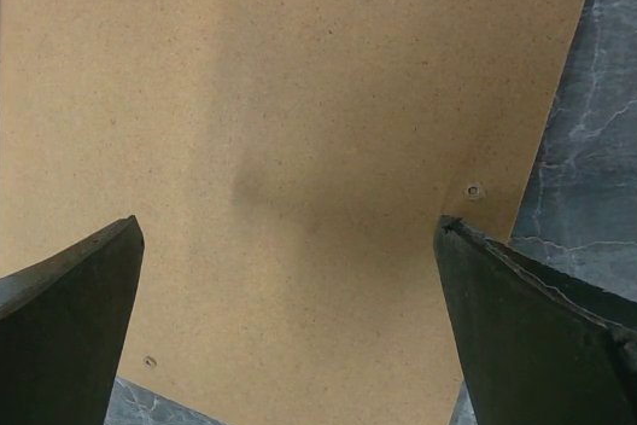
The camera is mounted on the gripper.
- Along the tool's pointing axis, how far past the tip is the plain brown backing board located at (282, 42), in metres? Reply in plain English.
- Only counting the approach direction, the plain brown backing board located at (282, 42) is forward of the fingertip plane by 0.050 m.
